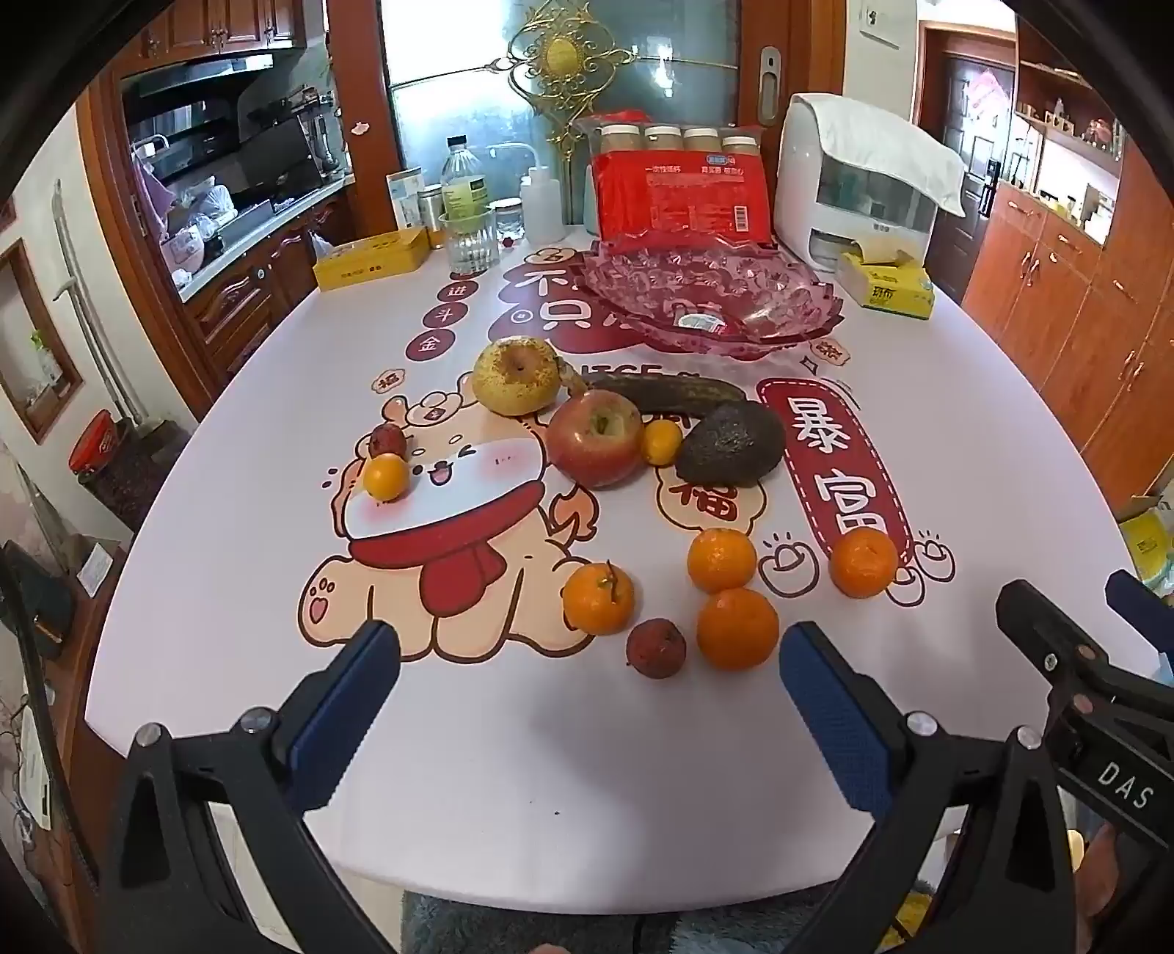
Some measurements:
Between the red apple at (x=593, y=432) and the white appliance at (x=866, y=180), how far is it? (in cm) A straight line from the white appliance at (x=866, y=180) to the red apple at (x=593, y=432) would be 61.0 cm long.
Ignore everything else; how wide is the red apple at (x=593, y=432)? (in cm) Edge to edge, the red apple at (x=593, y=432) spans 6.3 cm.
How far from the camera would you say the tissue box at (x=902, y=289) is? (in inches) The distance from the camera to the tissue box at (x=902, y=289) is 18.3 in.
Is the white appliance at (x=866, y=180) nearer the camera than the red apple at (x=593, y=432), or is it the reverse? Between the white appliance at (x=866, y=180) and the red apple at (x=593, y=432), the one closer to the camera is the red apple.
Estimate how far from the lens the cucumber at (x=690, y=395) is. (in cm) The camera is separated from the cucumber at (x=690, y=395) by 33.1 cm.
